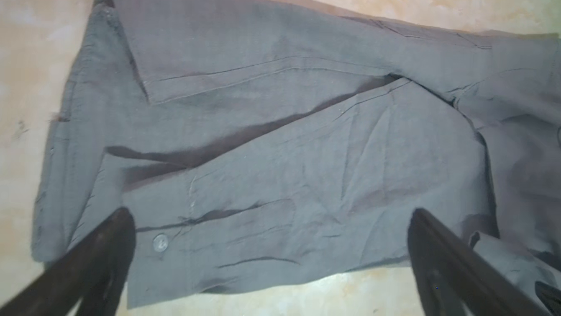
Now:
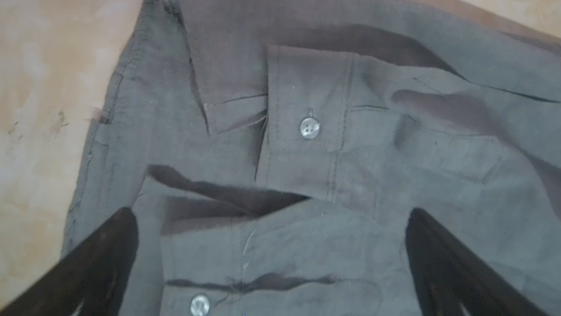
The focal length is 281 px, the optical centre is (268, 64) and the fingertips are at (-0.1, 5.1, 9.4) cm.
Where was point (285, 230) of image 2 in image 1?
[219, 172]
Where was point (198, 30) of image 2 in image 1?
[135, 34]
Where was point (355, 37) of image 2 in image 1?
[247, 28]
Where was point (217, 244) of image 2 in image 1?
[168, 192]
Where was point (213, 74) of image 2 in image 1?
[149, 63]
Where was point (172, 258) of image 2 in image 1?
[134, 210]
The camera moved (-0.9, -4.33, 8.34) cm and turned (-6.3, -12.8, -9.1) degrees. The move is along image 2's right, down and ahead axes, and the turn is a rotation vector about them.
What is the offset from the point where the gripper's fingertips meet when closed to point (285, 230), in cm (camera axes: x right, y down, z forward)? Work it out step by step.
Same point in image 1: (219, 172)
Lens distortion: small
Corrected for the turn = (219, 172) rotated by (6.3, 12.8, 9.1) degrees = (269, 132)
Parallax in y = 132 - 230 = -98 px
Pixels from centre = 132 - 64 = 68 px
Depth = (focal length · move down - pixels from centre · move ahead) / parallax = (281 · (-4.33) - 68 · 8.34) / (-98) = (-1216.73 - 567.12) / (-98) = -1783.85 / (-98) = 18.2 cm
Right of the camera ≈ 1.1 cm
Down from the camera ≈ 10.0 cm
From the fingertips = (right, down, depth) - fingertips = (1.1, 10.0, 18.2) - (-0.1, 5.1, 9.4) = (1.2, 4.9, 8.8) cm
If I closed now, would that point be between the fingertips? no
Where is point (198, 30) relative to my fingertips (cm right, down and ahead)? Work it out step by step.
Same point in image 1: (135, 34)
Lens distortion: small
Corrected for the turn = (135, 34) rotated by (6.3, 12.8, 9.1) degrees = (212, -9)
Parallax in y = -9 - 30 = -39 px
Pixels from centre = -9 - 64 = -73 px
Depth = (focal length · move down - pixels from centre · move ahead) / parallax = (281 · (-4.33) - (-73) · 8.34) / (-39) = (-1216.73 - (-608.82)) / (-39) = -607.91 / (-39) = 15.6 cm
Right of the camera = (x - centre x) · depth / focal length = (198 - 268) · 15.6 / 281 = -3.9 cm
Down from the camera = (y - centre y) · depth / focal length = (30 - 64) · 15.6 / 281 = -1.9 cm
From the fingertips = (right, down, depth) - fingertips = (-3.9, -1.9, 15.6) - (-0.1, 5.1, 9.4) = (-3.8, -7.0, 6.2) cm
If I closed now, would that point be between the fingertips? no
